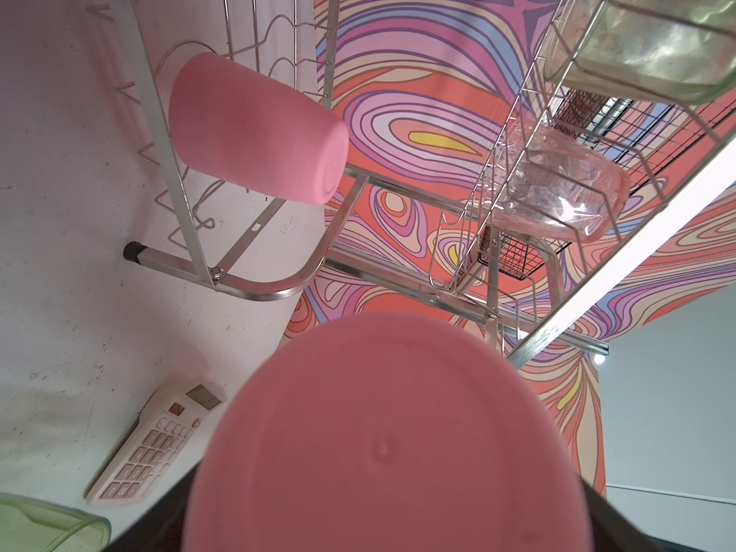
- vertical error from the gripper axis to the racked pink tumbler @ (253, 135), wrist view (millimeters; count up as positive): 72
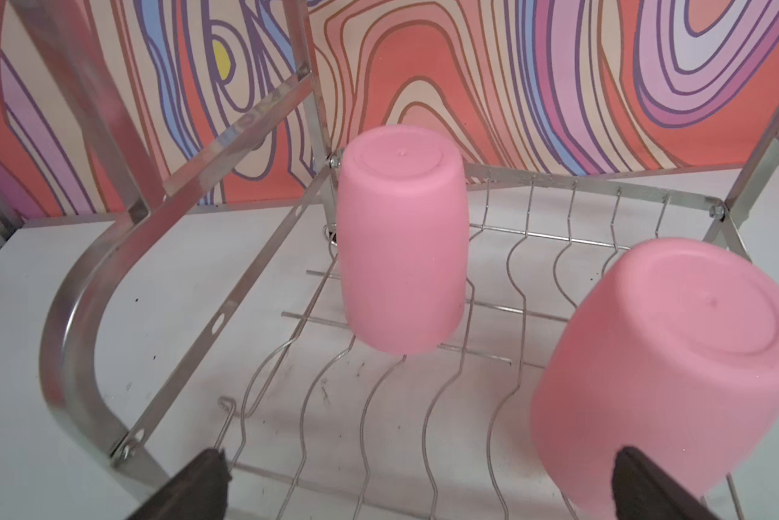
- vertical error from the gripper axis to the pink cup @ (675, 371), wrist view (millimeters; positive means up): 2
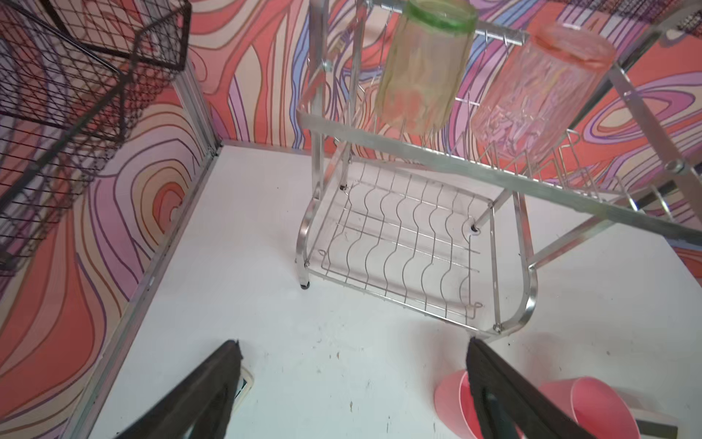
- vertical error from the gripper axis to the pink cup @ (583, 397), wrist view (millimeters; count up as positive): -268
